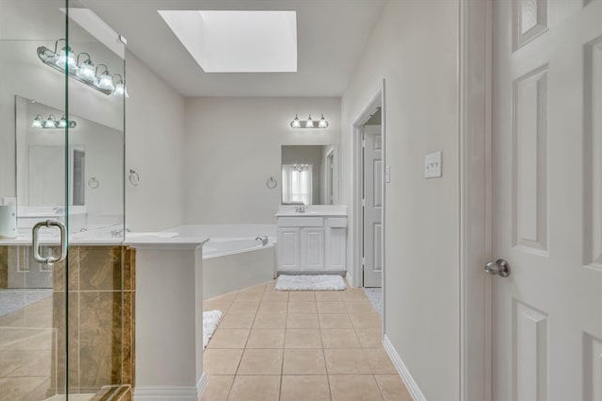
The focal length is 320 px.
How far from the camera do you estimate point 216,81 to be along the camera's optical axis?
406 cm

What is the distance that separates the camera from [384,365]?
2096 millimetres

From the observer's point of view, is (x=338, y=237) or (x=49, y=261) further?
(x=338, y=237)

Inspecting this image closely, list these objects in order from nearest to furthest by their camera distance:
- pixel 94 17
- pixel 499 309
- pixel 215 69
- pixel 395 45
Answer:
pixel 499 309
pixel 94 17
pixel 395 45
pixel 215 69

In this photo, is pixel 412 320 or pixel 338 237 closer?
pixel 412 320

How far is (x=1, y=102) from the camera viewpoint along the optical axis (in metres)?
1.72

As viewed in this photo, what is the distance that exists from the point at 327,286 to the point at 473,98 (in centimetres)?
296

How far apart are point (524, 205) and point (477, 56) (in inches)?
23.0

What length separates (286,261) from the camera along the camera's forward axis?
165 inches

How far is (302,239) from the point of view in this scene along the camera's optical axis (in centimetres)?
420

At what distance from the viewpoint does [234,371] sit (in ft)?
6.65

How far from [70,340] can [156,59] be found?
9.57 ft

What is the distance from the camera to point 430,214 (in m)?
1.57

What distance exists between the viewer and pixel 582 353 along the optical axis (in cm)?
83

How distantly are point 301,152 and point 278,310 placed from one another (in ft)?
8.27

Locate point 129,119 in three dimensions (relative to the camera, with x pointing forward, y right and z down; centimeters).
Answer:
(318, -173, -82)

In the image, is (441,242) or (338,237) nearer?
(441,242)

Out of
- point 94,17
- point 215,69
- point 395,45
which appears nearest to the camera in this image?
point 94,17

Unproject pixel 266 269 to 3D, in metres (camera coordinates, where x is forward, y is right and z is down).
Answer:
(4.02, -0.43, 0.88)

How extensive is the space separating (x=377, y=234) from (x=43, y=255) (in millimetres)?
3118

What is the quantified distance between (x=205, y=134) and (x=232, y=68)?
1359 mm

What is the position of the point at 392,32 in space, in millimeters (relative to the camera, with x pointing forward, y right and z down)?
(2212, 639, -1173)

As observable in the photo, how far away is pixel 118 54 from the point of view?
75.3 inches
